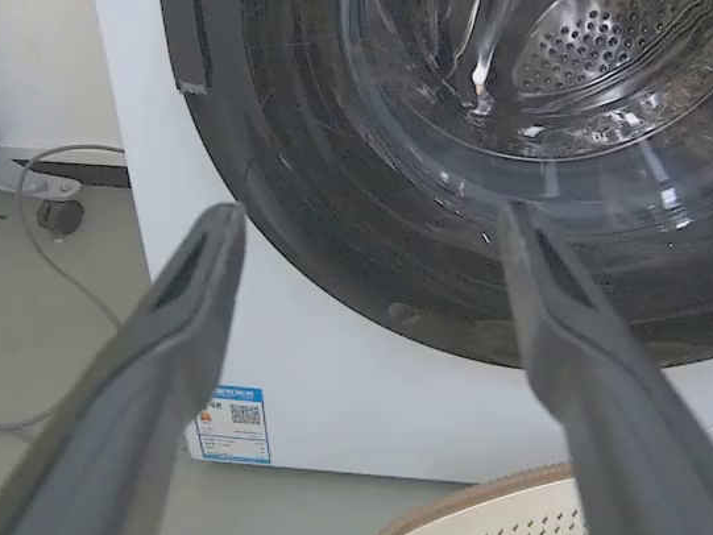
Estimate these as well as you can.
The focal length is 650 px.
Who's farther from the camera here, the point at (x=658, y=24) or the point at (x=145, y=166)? point at (x=145, y=166)
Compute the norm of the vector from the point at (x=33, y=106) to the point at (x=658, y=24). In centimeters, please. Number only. 100.1
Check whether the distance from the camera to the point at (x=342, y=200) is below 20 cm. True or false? False.
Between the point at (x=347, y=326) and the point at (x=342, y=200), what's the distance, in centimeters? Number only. 13.4
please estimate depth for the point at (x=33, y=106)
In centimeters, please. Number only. 106.0
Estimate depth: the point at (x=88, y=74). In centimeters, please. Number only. 100.9
